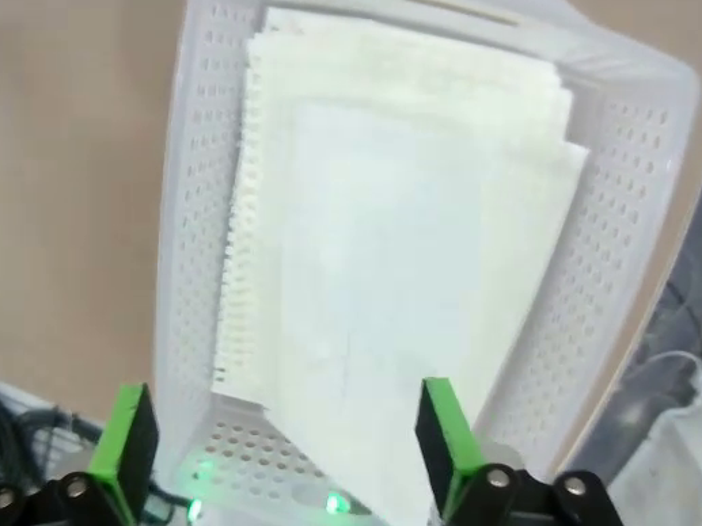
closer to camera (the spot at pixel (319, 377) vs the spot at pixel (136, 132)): the spot at pixel (136, 132)
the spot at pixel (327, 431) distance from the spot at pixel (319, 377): 4.4 cm
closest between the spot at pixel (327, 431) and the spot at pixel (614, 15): the spot at pixel (614, 15)
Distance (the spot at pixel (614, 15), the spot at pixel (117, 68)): 28.1 cm
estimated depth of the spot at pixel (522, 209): 26.0 cm
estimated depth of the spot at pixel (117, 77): 25.1 cm
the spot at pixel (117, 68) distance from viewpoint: 24.9 cm
